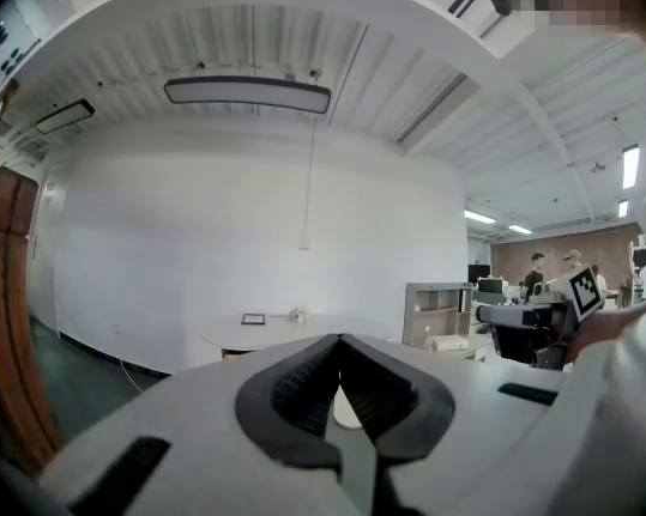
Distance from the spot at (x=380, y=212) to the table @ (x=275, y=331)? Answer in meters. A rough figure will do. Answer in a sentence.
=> I get 1.4 meters.
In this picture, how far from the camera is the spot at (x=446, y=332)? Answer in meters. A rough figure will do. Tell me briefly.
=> Estimated at 1.7 meters.
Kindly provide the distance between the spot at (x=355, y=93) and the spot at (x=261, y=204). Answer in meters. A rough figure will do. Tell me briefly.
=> Close to 1.3 meters.
